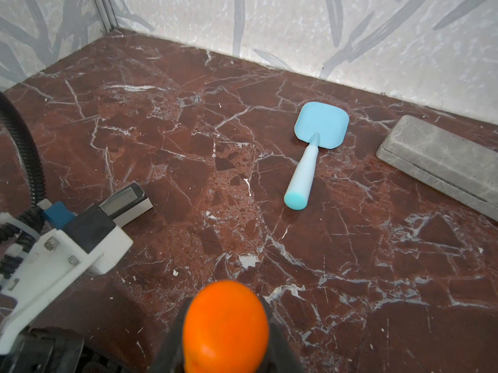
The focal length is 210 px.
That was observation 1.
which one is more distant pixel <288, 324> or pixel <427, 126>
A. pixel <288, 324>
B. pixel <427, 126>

B

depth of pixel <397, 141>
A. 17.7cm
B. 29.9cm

B

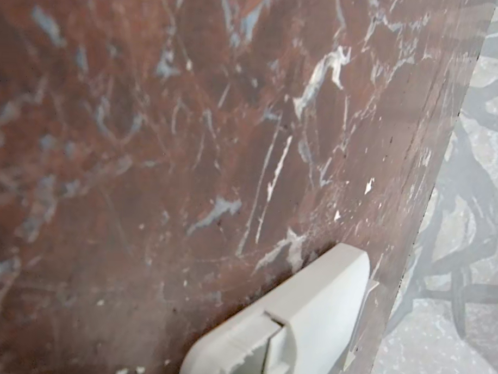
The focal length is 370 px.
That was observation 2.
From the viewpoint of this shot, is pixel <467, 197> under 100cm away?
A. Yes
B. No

A

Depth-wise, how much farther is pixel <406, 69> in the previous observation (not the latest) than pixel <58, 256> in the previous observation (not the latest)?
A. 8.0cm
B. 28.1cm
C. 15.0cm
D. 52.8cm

B

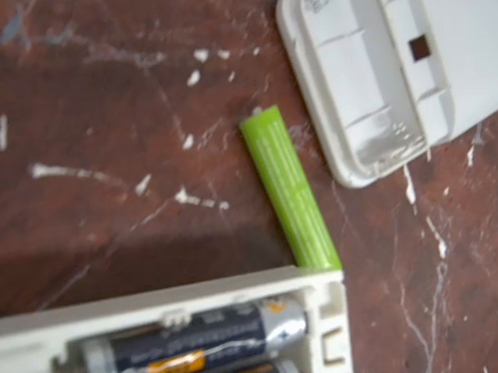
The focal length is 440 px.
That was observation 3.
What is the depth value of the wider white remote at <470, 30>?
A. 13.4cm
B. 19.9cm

A

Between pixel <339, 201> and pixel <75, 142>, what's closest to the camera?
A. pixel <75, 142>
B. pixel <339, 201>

A

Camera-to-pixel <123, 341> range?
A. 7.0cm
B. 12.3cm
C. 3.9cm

A

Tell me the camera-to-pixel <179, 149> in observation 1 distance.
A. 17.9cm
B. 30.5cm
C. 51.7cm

B

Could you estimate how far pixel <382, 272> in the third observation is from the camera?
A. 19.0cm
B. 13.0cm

B

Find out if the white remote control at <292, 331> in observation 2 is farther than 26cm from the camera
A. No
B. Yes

A

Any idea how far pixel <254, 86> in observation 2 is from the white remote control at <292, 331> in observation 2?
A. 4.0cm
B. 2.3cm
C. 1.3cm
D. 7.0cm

D

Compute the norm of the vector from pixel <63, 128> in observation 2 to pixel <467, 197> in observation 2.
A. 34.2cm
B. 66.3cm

B

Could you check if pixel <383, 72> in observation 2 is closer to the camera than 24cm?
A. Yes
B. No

A

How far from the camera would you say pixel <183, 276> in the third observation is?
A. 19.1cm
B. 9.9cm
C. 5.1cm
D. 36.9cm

B

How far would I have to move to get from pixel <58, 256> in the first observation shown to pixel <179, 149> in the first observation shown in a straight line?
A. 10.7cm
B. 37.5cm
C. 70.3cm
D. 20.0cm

D

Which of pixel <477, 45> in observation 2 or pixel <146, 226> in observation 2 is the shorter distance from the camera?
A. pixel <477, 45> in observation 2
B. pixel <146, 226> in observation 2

B

